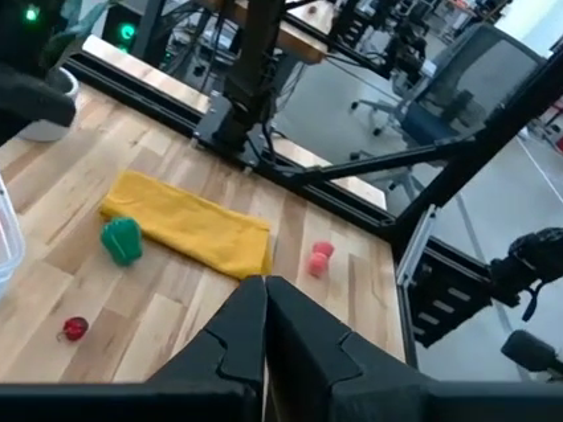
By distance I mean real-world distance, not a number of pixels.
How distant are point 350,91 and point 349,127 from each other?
69.0 centimetres

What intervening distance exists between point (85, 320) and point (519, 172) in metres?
5.084

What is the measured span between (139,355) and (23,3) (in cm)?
32.8

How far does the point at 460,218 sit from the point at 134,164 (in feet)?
9.555

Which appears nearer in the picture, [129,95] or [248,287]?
[248,287]

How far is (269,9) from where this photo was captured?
61.5 cm

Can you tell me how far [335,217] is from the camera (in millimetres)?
814

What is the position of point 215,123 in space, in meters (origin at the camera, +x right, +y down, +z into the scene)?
(-0.123, -0.159, 0.780)

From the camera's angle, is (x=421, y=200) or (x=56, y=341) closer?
(x=56, y=341)

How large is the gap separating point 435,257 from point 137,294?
0.589 m

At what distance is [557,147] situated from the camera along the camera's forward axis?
17.161 feet

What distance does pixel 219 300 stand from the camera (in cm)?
52.9

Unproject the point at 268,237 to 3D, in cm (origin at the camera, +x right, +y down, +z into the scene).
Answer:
(-2.1, 3.9, 63.8)

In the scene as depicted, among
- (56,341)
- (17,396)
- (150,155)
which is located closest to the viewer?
(17,396)

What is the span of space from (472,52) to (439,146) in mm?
2555

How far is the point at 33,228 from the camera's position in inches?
18.26

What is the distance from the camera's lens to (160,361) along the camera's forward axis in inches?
17.04

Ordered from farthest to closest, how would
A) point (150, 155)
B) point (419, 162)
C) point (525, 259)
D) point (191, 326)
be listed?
point (525, 259), point (419, 162), point (150, 155), point (191, 326)

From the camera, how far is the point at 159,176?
64.5cm

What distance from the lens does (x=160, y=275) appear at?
20.15 inches

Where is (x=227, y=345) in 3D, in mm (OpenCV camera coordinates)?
(-9, 21, 66)

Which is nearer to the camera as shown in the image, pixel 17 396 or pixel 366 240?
pixel 17 396

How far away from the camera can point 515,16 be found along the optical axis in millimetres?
4059
